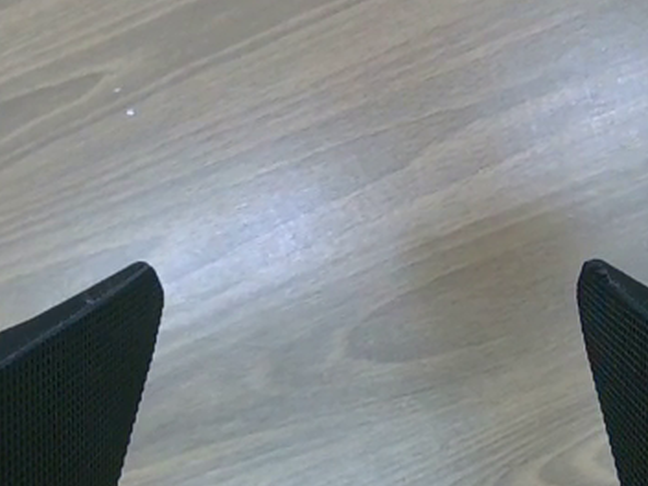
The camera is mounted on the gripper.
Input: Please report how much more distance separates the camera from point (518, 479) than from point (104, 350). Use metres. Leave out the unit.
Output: 0.141
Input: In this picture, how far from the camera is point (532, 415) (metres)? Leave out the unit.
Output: 0.265
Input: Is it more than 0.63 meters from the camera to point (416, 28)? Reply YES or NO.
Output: NO
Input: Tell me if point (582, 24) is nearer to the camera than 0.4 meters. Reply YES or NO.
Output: YES
